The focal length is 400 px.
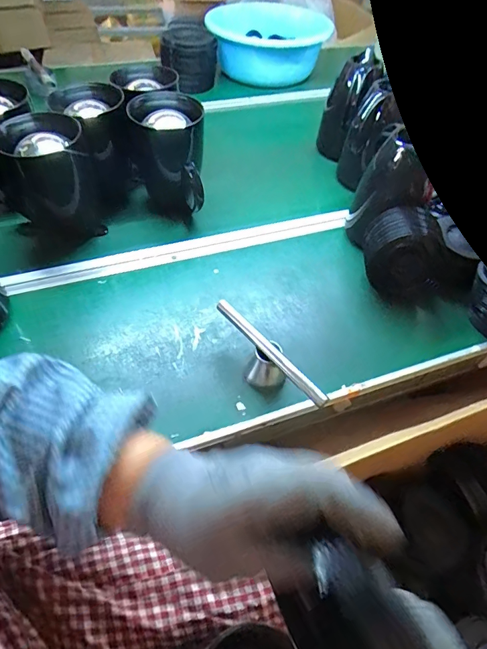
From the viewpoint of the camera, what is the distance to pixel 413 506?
68.9 centimetres

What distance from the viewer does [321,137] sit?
39.38 inches

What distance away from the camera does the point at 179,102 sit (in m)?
0.764

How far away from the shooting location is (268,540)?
0.737 ft

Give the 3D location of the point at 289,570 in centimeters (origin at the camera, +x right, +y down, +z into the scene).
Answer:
(2.5, 13.6, 22.5)

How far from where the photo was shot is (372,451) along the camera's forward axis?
1.841ft

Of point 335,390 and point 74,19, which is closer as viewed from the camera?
point 335,390

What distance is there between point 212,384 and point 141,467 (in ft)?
1.052

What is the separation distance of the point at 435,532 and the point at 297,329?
397 millimetres

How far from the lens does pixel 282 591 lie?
0.228 meters

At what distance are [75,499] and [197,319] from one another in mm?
426

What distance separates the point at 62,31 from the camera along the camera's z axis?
159.7cm

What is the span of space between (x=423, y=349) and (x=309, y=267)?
0.238 metres

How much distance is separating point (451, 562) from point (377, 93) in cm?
83.0

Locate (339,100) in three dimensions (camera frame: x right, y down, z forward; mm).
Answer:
(220, -512, 920)

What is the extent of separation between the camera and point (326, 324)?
66.6 centimetres

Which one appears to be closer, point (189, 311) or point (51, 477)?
point (51, 477)

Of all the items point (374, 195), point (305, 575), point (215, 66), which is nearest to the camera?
point (305, 575)

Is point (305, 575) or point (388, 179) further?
point (388, 179)

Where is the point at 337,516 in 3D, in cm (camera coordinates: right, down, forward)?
(4.9, 9.9, 21.2)

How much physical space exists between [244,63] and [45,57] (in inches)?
38.21

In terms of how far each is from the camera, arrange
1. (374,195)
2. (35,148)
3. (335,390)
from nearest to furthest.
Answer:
(335,390)
(35,148)
(374,195)

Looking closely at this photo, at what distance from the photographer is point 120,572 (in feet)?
1.106
